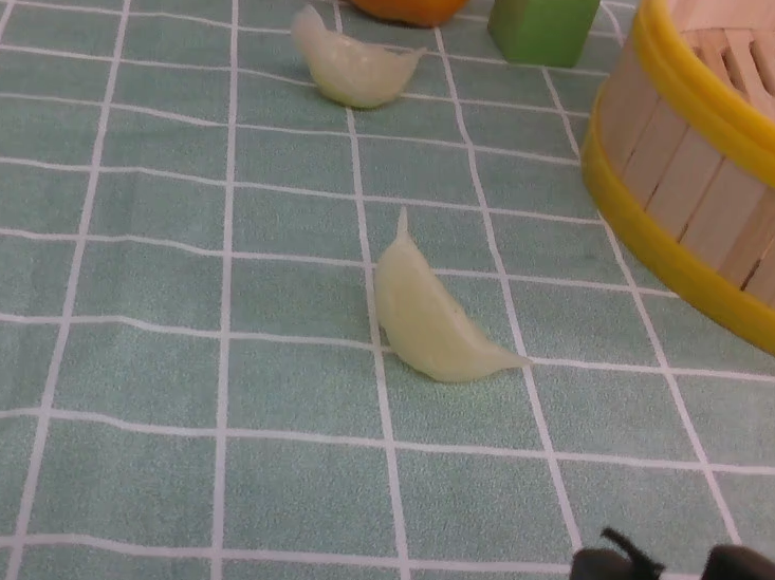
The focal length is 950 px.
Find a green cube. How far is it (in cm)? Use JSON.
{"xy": [541, 17], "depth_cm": 42.9}
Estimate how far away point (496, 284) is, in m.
0.33
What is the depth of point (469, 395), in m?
0.29
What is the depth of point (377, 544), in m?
0.24
